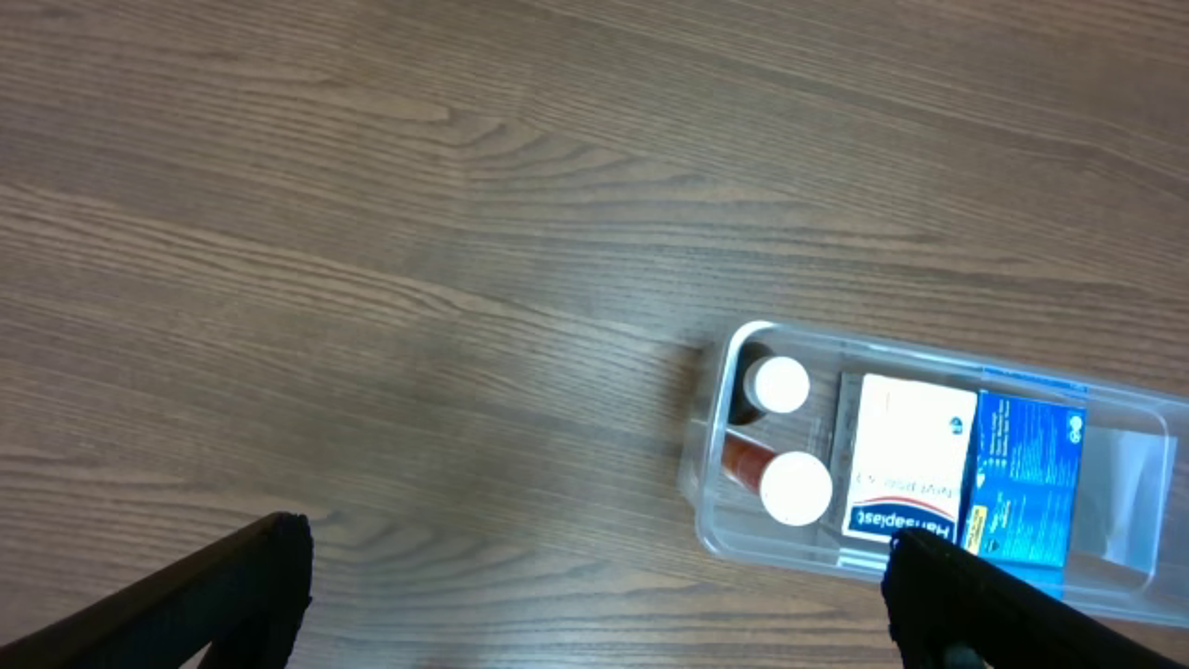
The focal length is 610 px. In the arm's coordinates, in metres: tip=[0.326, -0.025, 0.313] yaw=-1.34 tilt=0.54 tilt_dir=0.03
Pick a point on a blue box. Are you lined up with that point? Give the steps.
Blue box: pixel (1030, 430)
Spot straight below the gripper: (538, 417)
Offset right in the picture ≈ 0.331 m
Offset up in the picture ≈ -0.005 m
Picture right, in the arm's axes = (cos(yaw), sin(yaw)) = (cos(-1.34), sin(-1.34)) = (0.229, -0.973)
Picture up, in the arm's axes = (-sin(yaw), cos(yaw)) = (0.973, 0.229)
Move = offset right · picture right + offset up · picture up = 0.331 · (0.229, -0.973) + (-0.005) · (0.973, 0.229) = (0.071, -0.323) m
Target = tip + move = (0.326, -0.025) + (0.071, -0.323) = (0.397, -0.348) m
Distance to move = √(0.071² + (-0.323)²) = 0.331 m
Lined up (within 0.02 m)? 0.331 ≥ 0.02, so no
